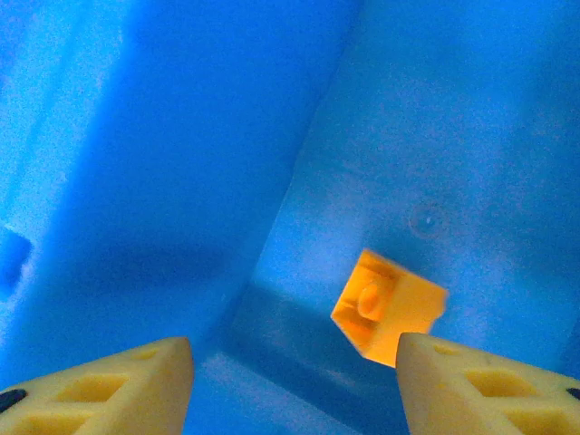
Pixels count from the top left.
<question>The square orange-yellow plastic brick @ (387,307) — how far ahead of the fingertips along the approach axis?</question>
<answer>32 millimetres</answer>
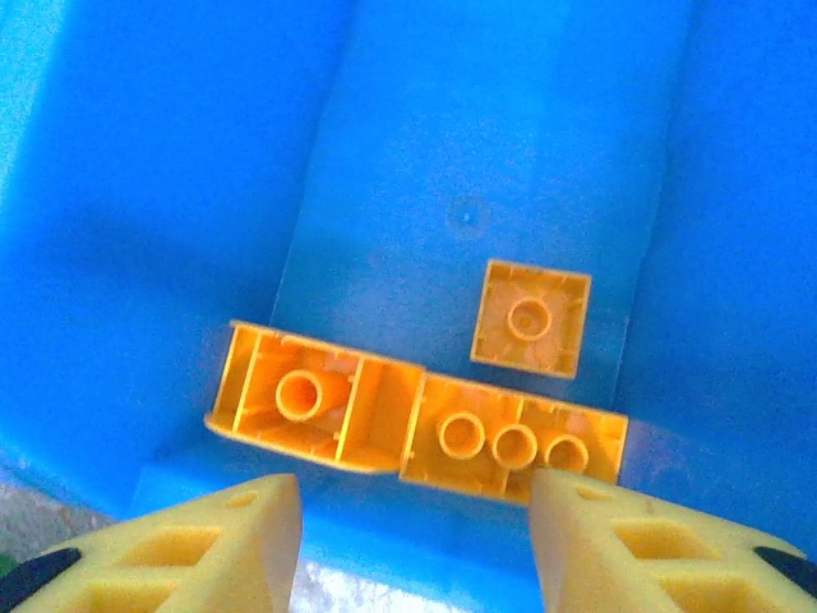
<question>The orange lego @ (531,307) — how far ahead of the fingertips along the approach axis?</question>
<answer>70 millimetres</answer>
